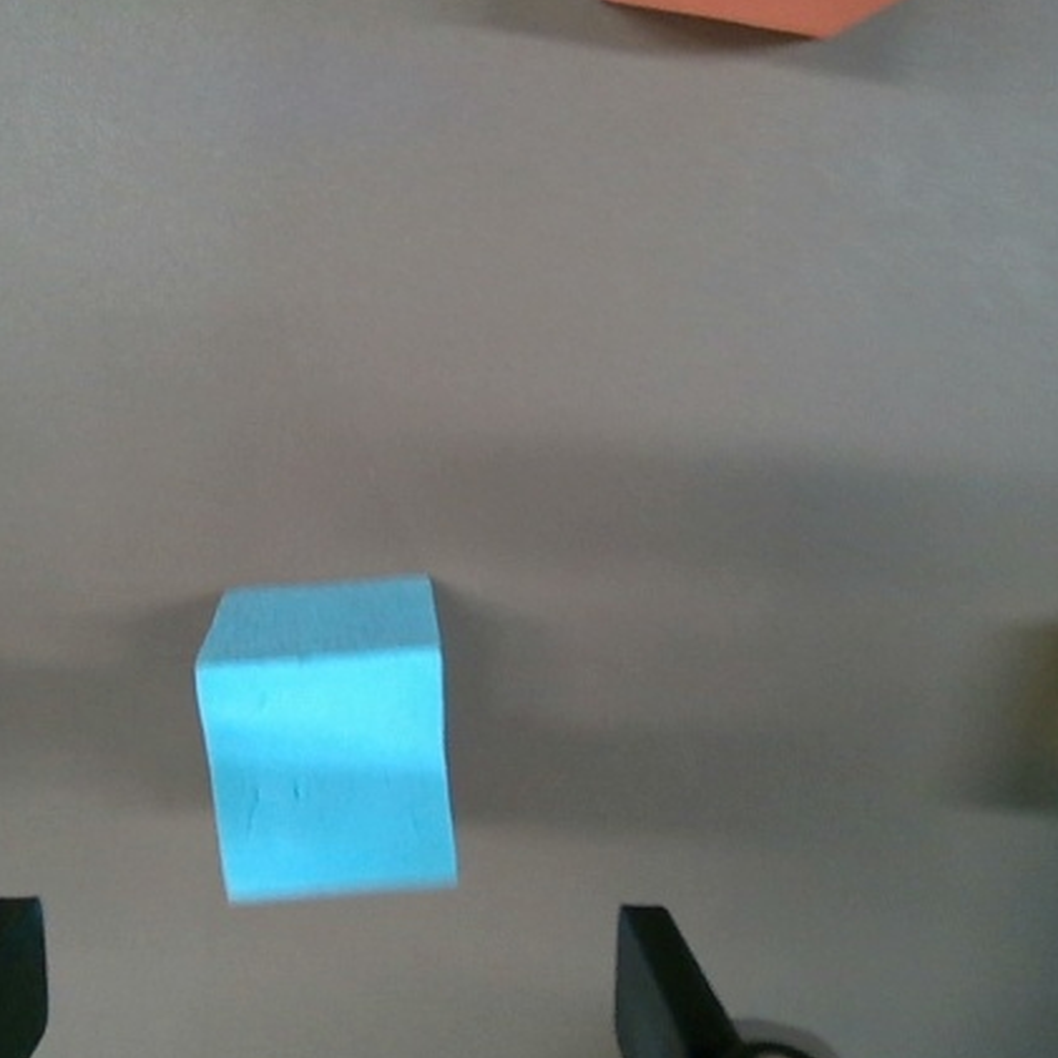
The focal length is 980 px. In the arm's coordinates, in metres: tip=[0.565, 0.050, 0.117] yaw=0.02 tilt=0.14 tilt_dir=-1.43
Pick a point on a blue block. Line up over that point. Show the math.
Blue block: at (315, 674)
Going straight down, the gripper lands at: (349, 754)
Error right in the picture ≈ -0.008 m
Error up in the picture ≈ 0.020 m
Picture right, in the arm's axes = (cos(yaw), sin(yaw)) = (cos(0.02), sin(0.02)) = (1.000, 0.020)
Picture up, in the arm's axes = (-sin(yaw), cos(yaw)) = (-0.020, 1.000)
Move = error right · picture right + error up · picture up = -0.008 · (1.000, 0.020) + 0.020 · (-0.020, 1.000) = (-0.008, 0.020) m
New position = tip + move = (0.565, 0.050) + (-0.008, 0.020) = (0.557, 0.070) m
Length of the move = √((-0.008)² + 0.020²) = 0.022 m
Lined up before moving (within 0.02 m)? 0.022 ≥ 0.02, so no
